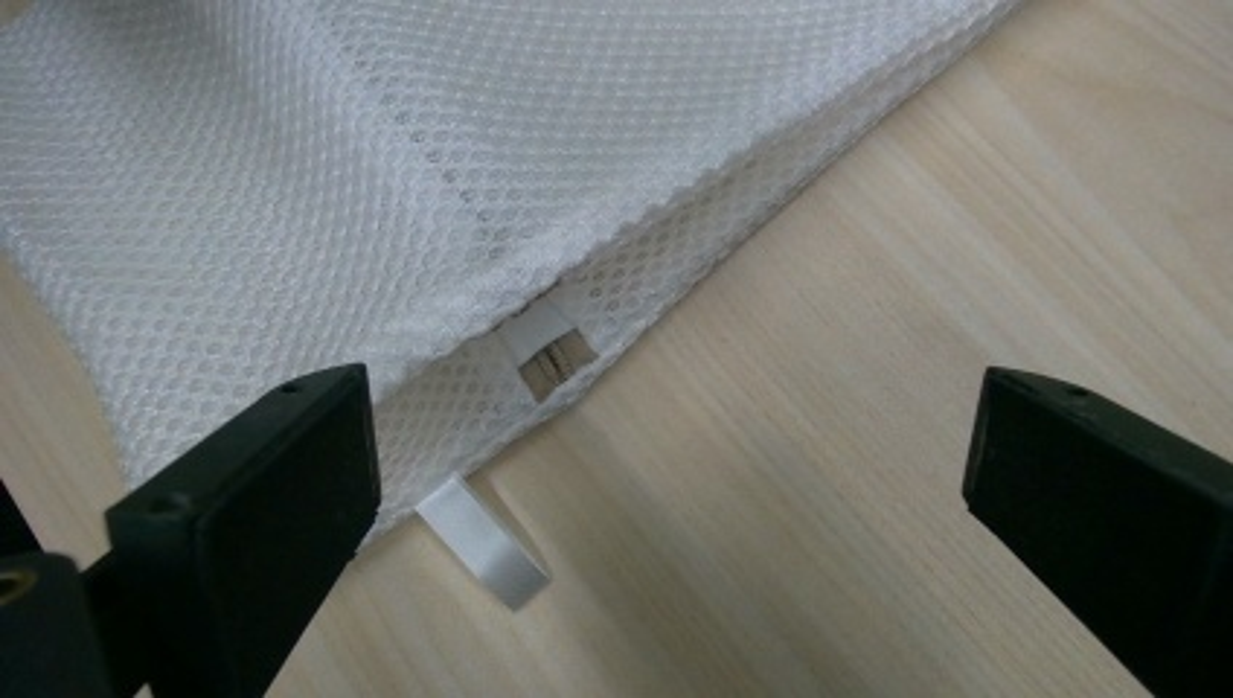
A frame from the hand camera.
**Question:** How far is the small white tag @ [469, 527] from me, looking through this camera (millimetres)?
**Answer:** Estimated at 133 mm.

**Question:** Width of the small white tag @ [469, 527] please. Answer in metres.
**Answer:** I'd say 0.01 m.

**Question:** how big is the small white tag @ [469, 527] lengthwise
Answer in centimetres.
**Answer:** Estimated 3 cm.

